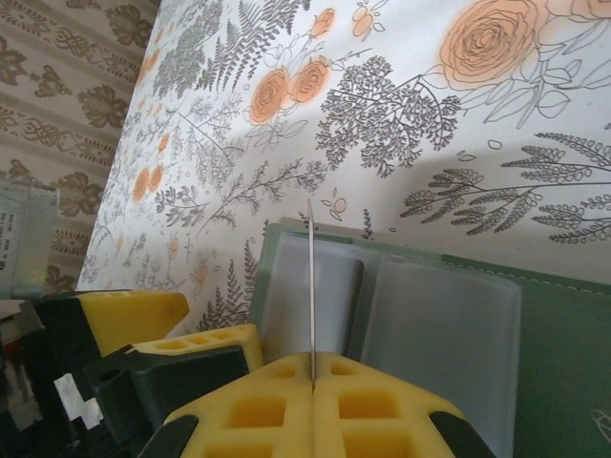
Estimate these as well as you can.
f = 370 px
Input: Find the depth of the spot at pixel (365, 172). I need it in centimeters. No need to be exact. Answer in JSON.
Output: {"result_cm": 17}
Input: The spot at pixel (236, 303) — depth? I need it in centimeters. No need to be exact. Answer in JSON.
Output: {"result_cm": 22}
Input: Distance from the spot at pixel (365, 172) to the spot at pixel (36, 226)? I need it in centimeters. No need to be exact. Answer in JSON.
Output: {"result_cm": 13}
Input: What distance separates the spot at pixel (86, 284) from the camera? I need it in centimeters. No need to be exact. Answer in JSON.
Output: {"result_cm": 46}
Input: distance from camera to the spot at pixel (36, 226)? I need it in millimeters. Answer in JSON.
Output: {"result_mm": 130}
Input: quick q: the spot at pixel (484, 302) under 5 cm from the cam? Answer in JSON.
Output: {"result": false}
